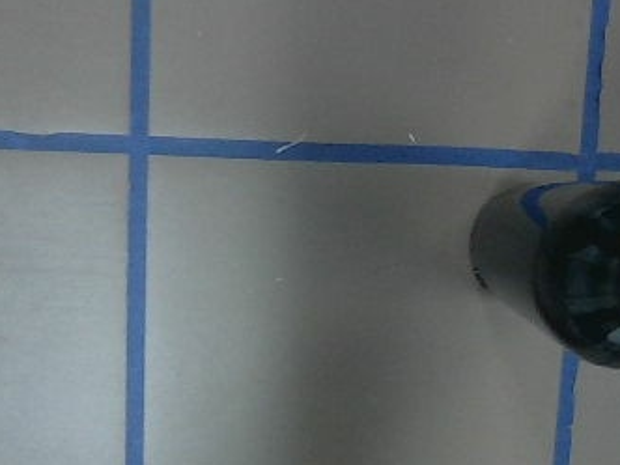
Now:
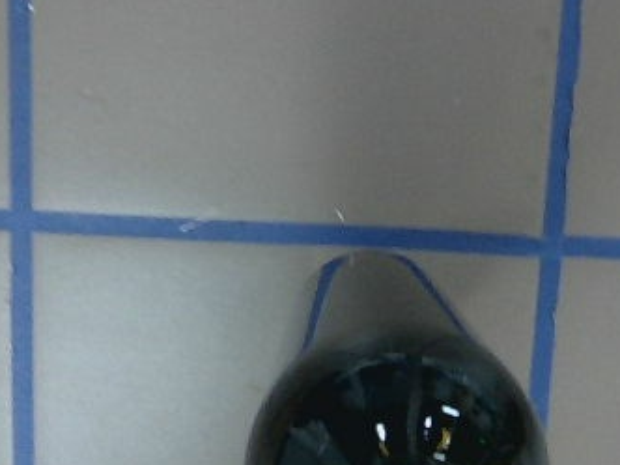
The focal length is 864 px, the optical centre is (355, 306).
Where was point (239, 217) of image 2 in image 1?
[326, 140]
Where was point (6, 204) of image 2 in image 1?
[126, 131]
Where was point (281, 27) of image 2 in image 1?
out of view
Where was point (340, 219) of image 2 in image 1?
[413, 141]
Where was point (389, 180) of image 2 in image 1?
[452, 107]
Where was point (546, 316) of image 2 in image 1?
hidden
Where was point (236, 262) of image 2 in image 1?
[322, 178]
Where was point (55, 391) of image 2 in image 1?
[165, 293]
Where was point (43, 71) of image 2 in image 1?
[159, 14]
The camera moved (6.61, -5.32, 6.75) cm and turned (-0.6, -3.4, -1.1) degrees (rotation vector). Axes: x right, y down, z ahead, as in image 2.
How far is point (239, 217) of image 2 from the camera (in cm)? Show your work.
Same point in image 1: (326, 140)
Lens distortion: small
Corrected for the turn = (326, 140) rotated by (0.6, 3.4, 1.1) degrees = (381, 131)
Disparity in x = 381 - 239 = 142 px
Pixels from centre = 381 - 355 = 26 px
Depth = (focal length × move right - pixels from centre × move ahead) / disparity = (864 × 6.61 - 26 × 6.75) / 142 = (5711.04 - 175.5) / 142 = 5535.54 / 142 = 39.0 cm
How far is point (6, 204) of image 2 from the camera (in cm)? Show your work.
Same point in image 1: (126, 131)
Lens distortion: small
Corrected for the turn = (126, 131) rotated by (0.6, 3.4, 1.1) degrees = (183, 120)
Disparity in x = 183 - 6 = 177 px
Pixels from centre = 183 - 355 = -172 px
Depth = (focal length × move right - pixels from centre × move ahead) / disparity = (864 × 6.61 - (-172) × 6.75) / 177 = (5711.04 - (-1161)) / 177 = 6872.04 / 177 = 38.8 cm
